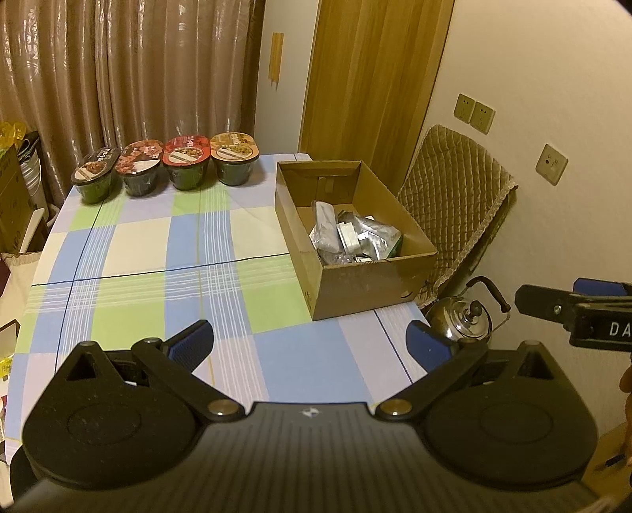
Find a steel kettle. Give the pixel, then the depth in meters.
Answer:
(462, 320), 0.721 meters

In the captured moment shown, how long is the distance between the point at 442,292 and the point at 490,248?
26.6 cm

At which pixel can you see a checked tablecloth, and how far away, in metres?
(158,276), 0.513 metres

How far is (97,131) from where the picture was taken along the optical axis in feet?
4.03

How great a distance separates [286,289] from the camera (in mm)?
536

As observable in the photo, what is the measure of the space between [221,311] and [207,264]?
0.379 feet

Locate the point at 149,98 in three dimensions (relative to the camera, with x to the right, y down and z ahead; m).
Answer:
(-0.892, -0.845, 1.295)

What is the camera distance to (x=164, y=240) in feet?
1.92

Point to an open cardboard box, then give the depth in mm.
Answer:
[355,284], 451 mm

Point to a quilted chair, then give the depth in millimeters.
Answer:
(454, 205), 889 millimeters

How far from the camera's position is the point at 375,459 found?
0.04 m

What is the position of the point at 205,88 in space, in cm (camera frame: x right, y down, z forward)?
(-58.5, -91.0, 140.3)

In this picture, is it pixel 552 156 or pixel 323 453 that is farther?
pixel 552 156

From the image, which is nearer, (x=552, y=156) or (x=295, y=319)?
(x=295, y=319)

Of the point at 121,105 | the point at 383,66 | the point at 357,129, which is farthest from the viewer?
the point at 121,105

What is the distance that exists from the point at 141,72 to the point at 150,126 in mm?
342

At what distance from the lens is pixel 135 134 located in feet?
4.61

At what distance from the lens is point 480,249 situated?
87.4 centimetres

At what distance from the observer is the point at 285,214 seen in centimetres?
59.0

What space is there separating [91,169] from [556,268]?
129.9 centimetres

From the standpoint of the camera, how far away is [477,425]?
4.7 centimetres
